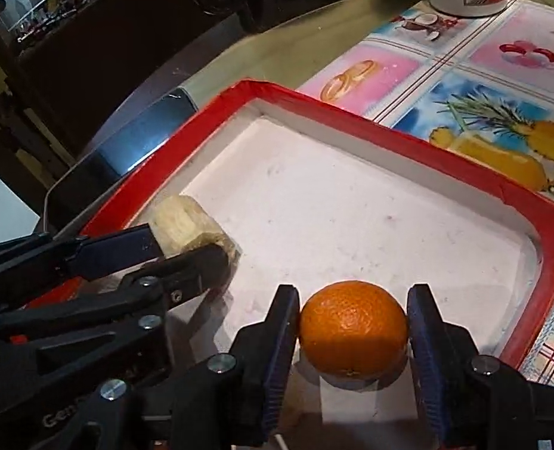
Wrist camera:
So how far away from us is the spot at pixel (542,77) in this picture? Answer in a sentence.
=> The depth is 182 mm.
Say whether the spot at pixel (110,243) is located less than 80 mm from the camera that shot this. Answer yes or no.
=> No.
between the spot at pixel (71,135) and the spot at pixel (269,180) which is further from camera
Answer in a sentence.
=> The farther one is the spot at pixel (71,135).
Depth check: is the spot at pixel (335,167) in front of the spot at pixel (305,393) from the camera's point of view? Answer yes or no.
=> No.
